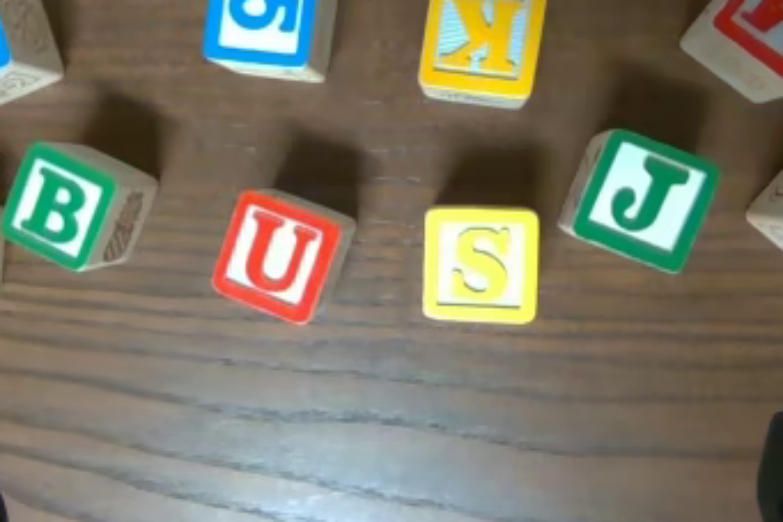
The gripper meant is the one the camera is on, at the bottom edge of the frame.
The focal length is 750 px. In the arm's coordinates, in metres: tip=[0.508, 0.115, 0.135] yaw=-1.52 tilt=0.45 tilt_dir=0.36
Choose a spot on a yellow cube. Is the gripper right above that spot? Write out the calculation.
Yellow cube: at (481, 277)
Where the gripper would land: (424, 341)
Gap right in the image ~ 0.017 m
Gap up in the image ~ 0.023 m
Image right, in the arm's axes = (cos(yaw), sin(yaw)) = (cos(-1.52), sin(-1.52)) = (0.051, -0.999)
Image up, in the arm's axes = (-sin(yaw), cos(yaw)) = (0.999, 0.051)
Move = gap right * image right + gap up * image up = 0.017 * (0.051, -0.999) + 0.023 * (0.999, 0.051) = (0.024, -0.016) m
Goal = tip + move = (0.508, 0.115) + (0.024, -0.016) = (0.532, 0.099) m
Distance to move = sqrt(0.024**2 + (-0.016)**2) = 0.029 m
Lined up (within 0.02 m)? 0.029 >= 0.02, so no
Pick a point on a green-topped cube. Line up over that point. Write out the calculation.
Green-topped cube: at (637, 205)
Where the gripper would land: (424, 341)
Gap right in the image ~ 0.057 m
Gap up in the image ~ 0.042 m
Image right, in the arm's axes = (cos(yaw), sin(yaw)) = (cos(-1.52), sin(-1.52)) = (0.051, -0.999)
Image up, in the arm's axes = (-sin(yaw), cos(yaw)) = (0.999, 0.051)
Move = gap right * image right + gap up * image up = 0.057 * (0.051, -0.999) + 0.042 * (0.999, 0.051) = (0.045, -0.055) m
Goal = tip + move = (0.508, 0.115) + (0.045, -0.055) = (0.553, 0.060) m
Distance to move = sqrt(0.045**2 + (-0.055)**2) = 0.071 m
Lined up already (within 0.02 m)? 0.071 >= 0.02, so no
